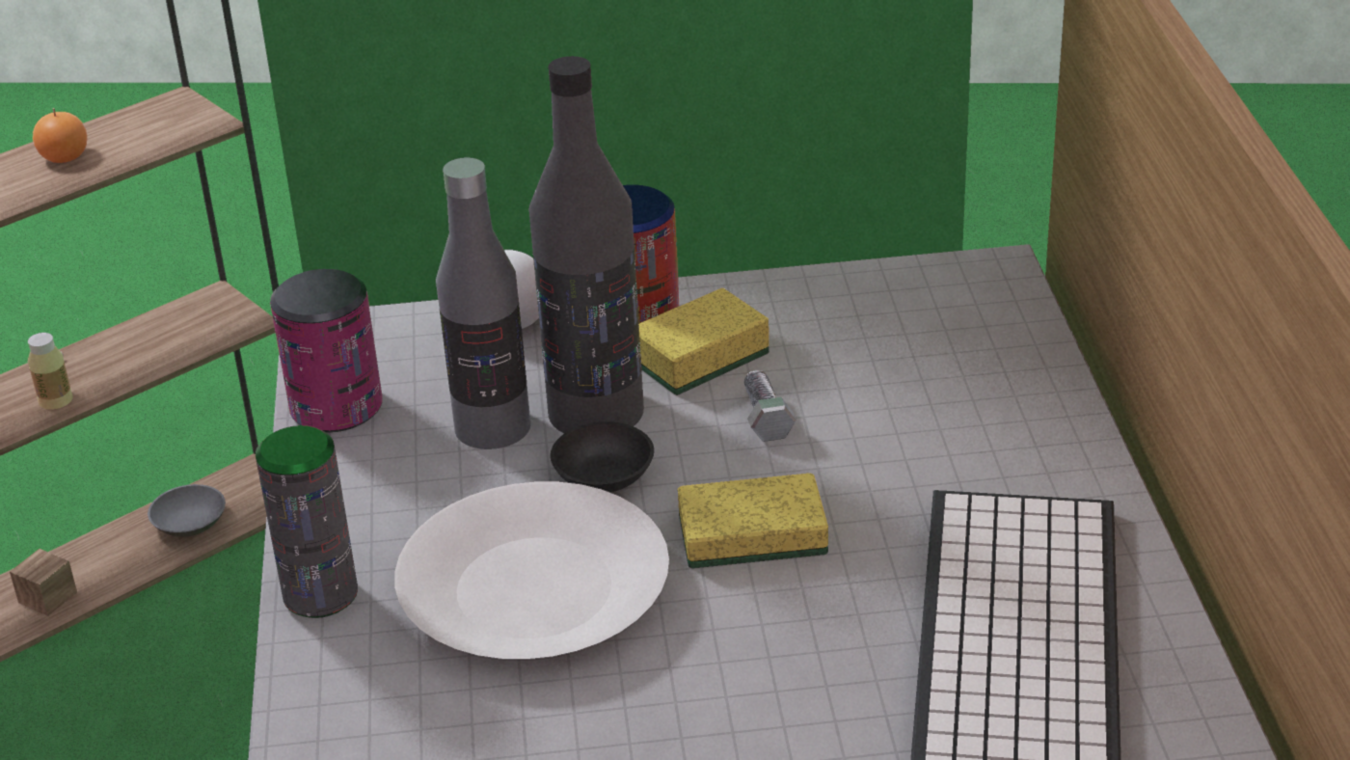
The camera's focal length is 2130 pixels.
Work out how far the sponge at pixel (x=702, y=340) is from the can at pixel (x=307, y=521). Measure in meters.
Answer: 0.39 m
Work out how far the bottle at pixel (x=584, y=267) is from the bolt at pixel (x=768, y=409). Measure in meters.
Answer: 0.18 m
Work out how far the spot at (x=528, y=603) is from the spot at (x=302, y=531). Measure in meters.
Answer: 0.17 m
Work out how far the spot at (x=526, y=12) is from the spot at (x=879, y=300). Measure in meters.
Answer: 0.46 m
Work out how far the spot at (x=612, y=344) is from the spot at (x=298, y=399). Measure in meters.
Answer: 0.26 m
Check whether the distance from the camera to the can at pixel (x=307, y=521) is below 0.84 m.
Answer: No
Depth to the bottle at pixel (x=584, y=267), please. Measure in meters.
Answer: 1.56 m
Say whether the sponge at pixel (x=702, y=340) is located less than 3 m from the camera that shot this.
Answer: Yes
